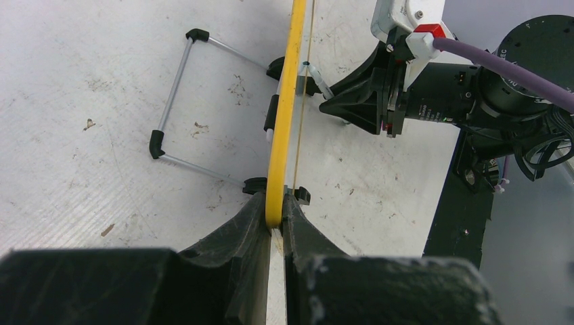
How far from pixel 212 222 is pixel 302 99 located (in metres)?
0.194

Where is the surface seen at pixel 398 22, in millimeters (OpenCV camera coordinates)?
(81, -103, 208)

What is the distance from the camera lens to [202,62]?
0.321 m

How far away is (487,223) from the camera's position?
53.6cm

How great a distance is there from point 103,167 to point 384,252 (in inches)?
13.54

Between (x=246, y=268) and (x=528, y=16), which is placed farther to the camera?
(x=528, y=16)

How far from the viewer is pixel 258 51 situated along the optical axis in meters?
0.364

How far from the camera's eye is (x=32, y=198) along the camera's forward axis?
8.78 inches

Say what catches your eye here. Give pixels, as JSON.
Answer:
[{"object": "wire stand", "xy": [165, 112]}]

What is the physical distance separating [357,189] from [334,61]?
190 mm

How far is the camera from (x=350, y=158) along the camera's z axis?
1.315 ft

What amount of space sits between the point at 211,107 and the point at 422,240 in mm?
356

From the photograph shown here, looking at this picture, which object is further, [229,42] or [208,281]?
[229,42]

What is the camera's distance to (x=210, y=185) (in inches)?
11.61

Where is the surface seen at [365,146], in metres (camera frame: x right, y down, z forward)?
(0.115, -0.028, 0.421)

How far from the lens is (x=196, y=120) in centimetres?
30.3

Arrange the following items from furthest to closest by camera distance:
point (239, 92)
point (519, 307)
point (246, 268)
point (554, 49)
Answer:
point (519, 307), point (239, 92), point (554, 49), point (246, 268)

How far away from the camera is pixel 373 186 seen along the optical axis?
1.347ft
